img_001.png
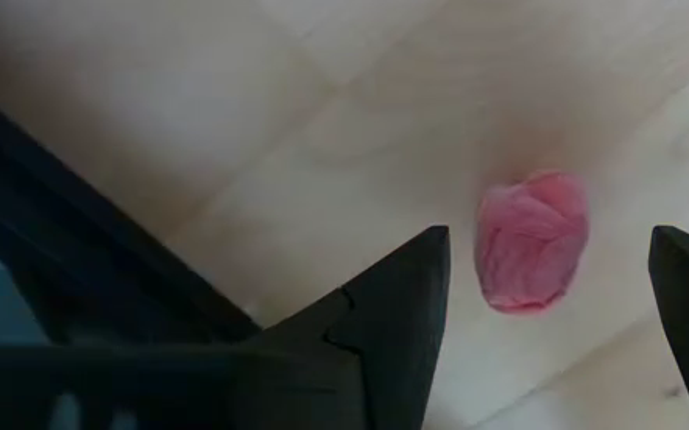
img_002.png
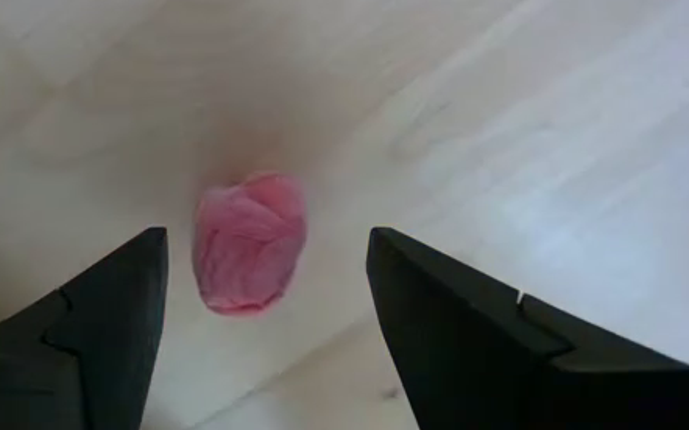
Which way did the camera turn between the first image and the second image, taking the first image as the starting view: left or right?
right
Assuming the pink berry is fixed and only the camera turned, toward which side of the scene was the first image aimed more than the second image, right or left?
left
